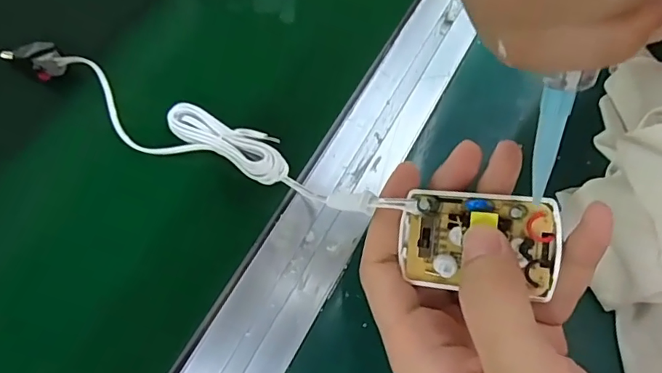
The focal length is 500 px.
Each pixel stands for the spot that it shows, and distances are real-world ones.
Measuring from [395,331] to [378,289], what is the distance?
0.018 m

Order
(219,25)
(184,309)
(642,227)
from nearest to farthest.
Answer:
(642,227), (184,309), (219,25)

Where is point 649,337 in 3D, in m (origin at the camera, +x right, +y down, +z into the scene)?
(0.136, 0.065, 0.213)

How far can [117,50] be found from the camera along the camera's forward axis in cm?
68.7

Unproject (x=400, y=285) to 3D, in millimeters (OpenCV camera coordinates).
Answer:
(27, 39, 198)

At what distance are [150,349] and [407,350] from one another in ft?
1.219

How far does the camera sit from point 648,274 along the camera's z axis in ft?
0.680

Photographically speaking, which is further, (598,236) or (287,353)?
(287,353)

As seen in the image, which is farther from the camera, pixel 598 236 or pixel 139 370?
pixel 139 370

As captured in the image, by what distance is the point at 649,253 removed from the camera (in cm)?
20.9

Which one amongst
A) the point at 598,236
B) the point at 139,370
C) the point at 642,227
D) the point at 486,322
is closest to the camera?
the point at 486,322

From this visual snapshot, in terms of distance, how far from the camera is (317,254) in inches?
9.52

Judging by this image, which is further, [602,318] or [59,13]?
[59,13]

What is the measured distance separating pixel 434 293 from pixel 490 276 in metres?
0.041

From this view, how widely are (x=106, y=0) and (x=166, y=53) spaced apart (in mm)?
98

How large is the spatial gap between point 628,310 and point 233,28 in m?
0.645

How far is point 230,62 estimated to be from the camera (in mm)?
746

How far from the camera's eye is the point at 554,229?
0.604 feet

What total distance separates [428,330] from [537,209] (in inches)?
2.39

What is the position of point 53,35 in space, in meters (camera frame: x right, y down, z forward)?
(-0.357, -0.194, 0.647)

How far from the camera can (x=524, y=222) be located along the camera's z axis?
0.615ft

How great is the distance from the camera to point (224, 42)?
2.412 feet

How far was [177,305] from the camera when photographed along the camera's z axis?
0.509 meters
